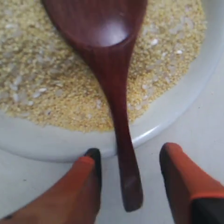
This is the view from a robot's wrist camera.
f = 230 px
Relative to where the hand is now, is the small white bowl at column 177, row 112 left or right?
Right

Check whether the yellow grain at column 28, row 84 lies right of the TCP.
No

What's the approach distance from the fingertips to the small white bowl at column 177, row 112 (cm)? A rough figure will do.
2 centimetres

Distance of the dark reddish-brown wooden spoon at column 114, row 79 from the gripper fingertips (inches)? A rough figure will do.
2 inches

